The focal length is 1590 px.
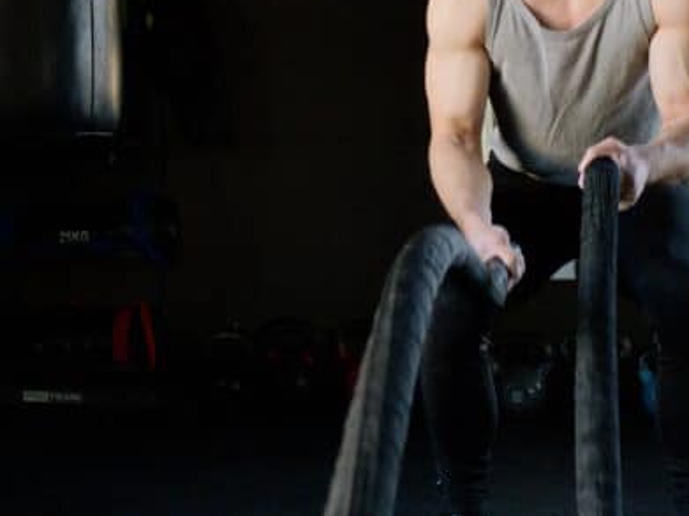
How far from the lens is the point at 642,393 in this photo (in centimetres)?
427

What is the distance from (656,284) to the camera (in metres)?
2.23

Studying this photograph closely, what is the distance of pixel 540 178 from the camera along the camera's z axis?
2346 mm

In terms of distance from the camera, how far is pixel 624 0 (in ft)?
7.14

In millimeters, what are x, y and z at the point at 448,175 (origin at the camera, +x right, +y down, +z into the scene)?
(136, -109, 2113)

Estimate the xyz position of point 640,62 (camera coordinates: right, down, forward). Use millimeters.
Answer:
(405, -269, 2226)

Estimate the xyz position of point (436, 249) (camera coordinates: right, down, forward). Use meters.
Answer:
(0.07, -0.01, 1.19)

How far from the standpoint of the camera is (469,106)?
7.22ft

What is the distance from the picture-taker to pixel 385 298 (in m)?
1.08

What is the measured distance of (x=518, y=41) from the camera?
2.19 metres

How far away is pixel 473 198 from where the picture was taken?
2.08m

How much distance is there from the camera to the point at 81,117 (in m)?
3.54
